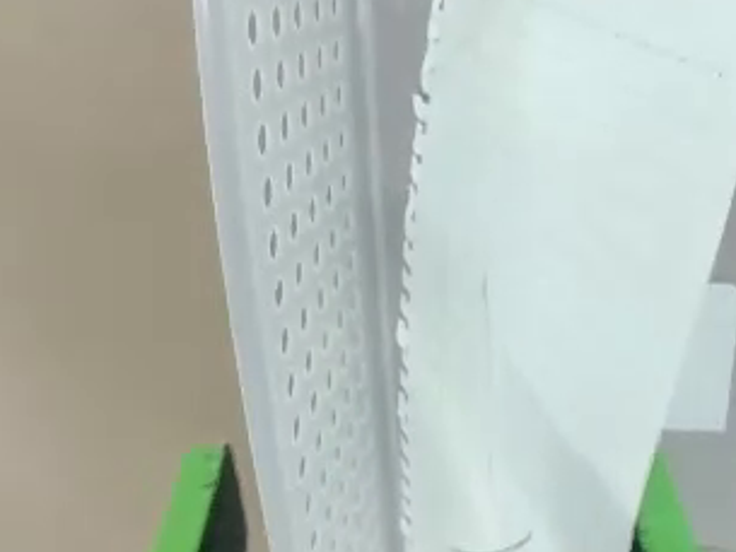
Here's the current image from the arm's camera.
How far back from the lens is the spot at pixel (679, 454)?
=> About 25.7 cm
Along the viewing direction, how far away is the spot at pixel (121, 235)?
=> About 27.5 cm
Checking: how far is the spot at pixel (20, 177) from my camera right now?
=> About 27.6 cm
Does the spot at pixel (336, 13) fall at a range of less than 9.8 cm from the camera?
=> No
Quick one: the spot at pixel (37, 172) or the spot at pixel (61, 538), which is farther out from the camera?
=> The spot at pixel (61, 538)
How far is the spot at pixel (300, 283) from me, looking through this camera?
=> About 20.9 cm
